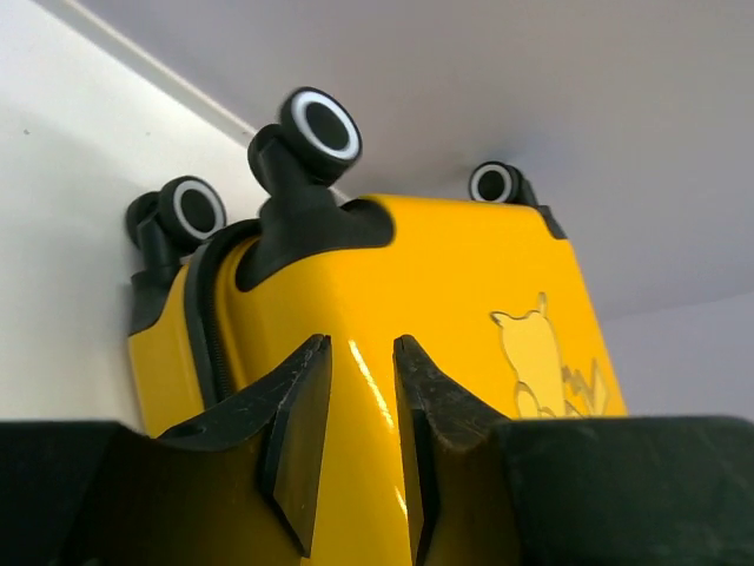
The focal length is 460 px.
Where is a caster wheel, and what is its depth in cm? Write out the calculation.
Position in the image: (321, 129)
Edges: (286, 98), (350, 165)
Apparent size = sqrt((350 - 286)^2 + (165 - 98)^2) = 93 px
True size: about 5.1 cm
Distance = focal length * true size / apparent size = 460 * 5.1 / 93 = 25.2 cm
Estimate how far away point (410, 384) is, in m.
0.098
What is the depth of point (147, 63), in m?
0.401
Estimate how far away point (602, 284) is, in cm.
80.9
